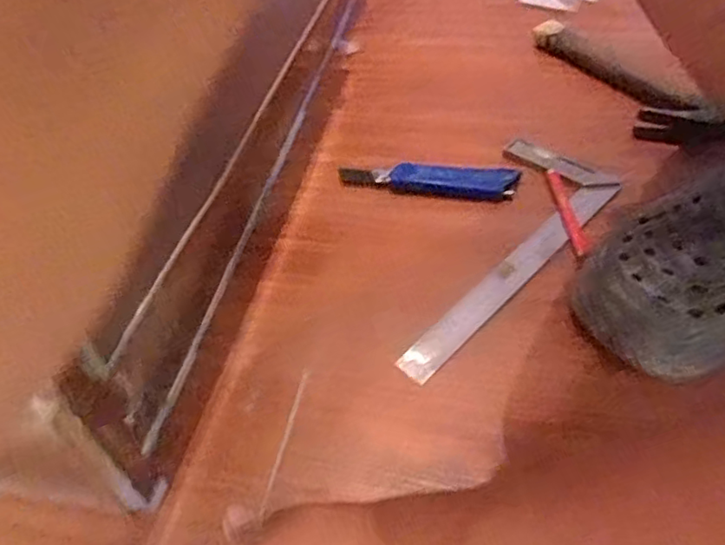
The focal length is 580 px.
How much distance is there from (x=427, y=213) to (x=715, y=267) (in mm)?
244

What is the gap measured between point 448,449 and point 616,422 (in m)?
0.119

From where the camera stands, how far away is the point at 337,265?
0.521 meters

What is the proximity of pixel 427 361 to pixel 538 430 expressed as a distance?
0.093 metres

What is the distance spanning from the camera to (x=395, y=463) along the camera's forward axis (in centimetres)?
39.7

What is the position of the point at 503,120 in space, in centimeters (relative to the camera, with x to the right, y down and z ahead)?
(16.2, -17.5, 66.9)

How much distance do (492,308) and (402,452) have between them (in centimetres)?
14.4

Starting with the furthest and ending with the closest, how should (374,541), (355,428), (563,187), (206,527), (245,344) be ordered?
(563,187) → (245,344) → (355,428) → (206,527) → (374,541)

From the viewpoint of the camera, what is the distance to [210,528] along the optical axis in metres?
0.369

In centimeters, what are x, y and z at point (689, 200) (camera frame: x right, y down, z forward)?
(25.3, -5.6, 45.1)

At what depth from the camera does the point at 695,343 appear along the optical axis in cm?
40.3

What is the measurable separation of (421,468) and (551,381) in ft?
0.389

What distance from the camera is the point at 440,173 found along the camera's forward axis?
58.4cm

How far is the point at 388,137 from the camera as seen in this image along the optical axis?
26.24 inches

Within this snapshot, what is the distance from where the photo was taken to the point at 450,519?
281 mm

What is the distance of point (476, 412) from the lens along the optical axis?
0.419m

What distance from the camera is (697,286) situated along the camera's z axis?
40.6cm

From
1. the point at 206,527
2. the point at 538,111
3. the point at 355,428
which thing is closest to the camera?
the point at 206,527

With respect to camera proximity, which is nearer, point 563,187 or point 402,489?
point 402,489

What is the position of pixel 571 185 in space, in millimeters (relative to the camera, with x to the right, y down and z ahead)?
(206, -86, 573)

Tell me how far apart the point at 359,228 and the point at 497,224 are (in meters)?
0.129

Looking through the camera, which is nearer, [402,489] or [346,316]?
[402,489]

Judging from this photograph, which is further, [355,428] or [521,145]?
[521,145]
